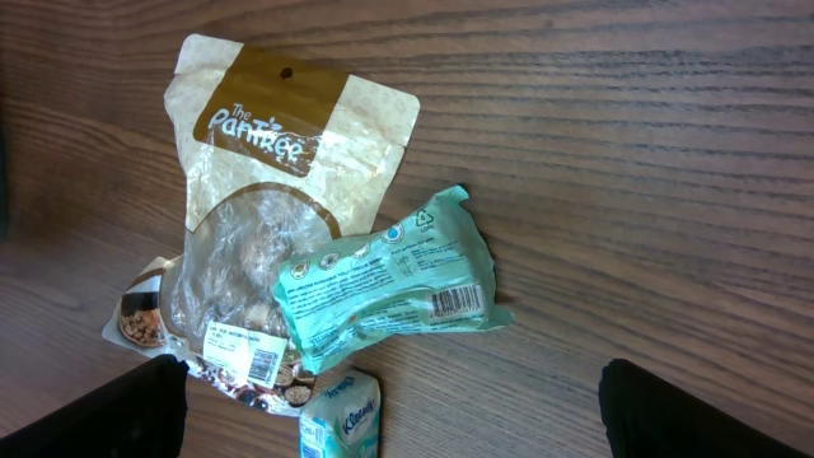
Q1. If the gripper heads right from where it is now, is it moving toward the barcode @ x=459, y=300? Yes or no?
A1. yes

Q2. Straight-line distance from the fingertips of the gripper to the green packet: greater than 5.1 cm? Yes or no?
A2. yes

